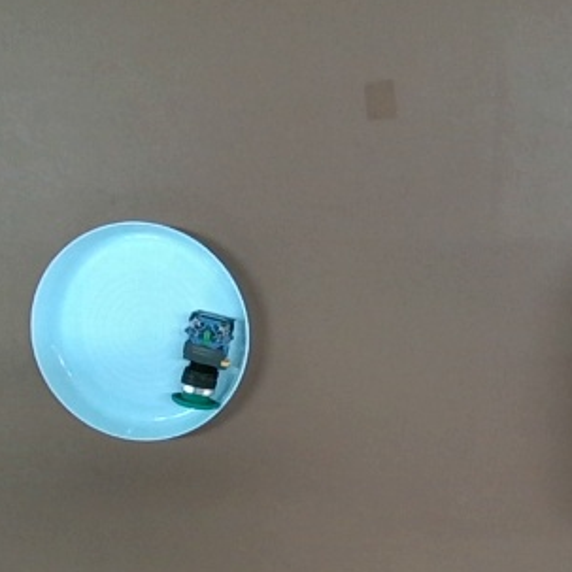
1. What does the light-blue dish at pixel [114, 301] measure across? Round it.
Approximately 18 cm.
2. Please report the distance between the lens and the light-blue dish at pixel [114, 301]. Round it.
I'd estimate 62 cm.
